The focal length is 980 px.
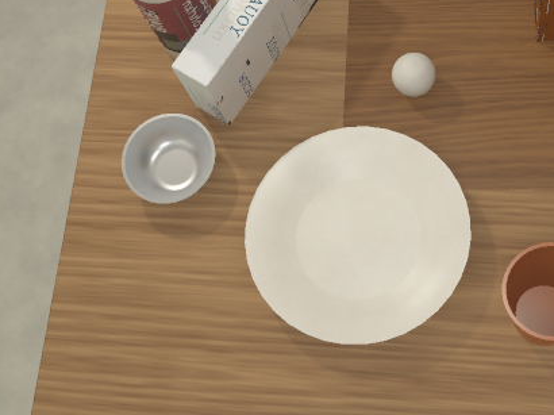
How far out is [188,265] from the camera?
2.927ft

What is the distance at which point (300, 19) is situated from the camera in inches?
36.99

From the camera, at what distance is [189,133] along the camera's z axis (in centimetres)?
91.8

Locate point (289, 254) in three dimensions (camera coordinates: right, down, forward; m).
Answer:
(0.011, 0.042, 0.871)

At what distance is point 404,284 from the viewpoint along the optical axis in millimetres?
845

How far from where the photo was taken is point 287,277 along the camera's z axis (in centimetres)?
86.0

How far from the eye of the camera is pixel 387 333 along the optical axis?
0.82 m

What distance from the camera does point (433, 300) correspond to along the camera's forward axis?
32.34 inches

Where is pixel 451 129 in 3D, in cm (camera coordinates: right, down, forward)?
(15.9, -7.1, 88.6)

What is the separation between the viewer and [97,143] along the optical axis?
37.27 inches

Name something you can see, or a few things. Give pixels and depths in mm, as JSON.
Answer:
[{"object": "plate", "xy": [357, 235], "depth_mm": 868}, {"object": "ball", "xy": [414, 75], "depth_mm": 868}]
